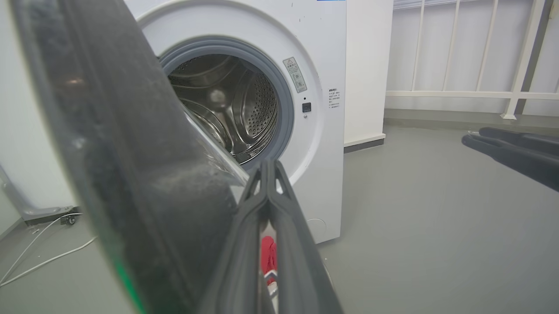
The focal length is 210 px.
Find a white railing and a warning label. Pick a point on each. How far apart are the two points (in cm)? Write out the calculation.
White railing: pixel (513, 95), depth ≈ 134.2 cm
Warning label: pixel (291, 66), depth ≈ 47.8 cm
Difference in the image plane ≈ 156.8 cm
Depth difference = 134.2 − 47.8 = 86.4 cm
Total distance = √(difference in the image plane² + depth difference²) = √(156.8² + 86.4²) = 179.0 cm
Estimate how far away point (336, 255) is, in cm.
68.3
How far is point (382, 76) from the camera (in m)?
1.194
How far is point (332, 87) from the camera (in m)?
0.501
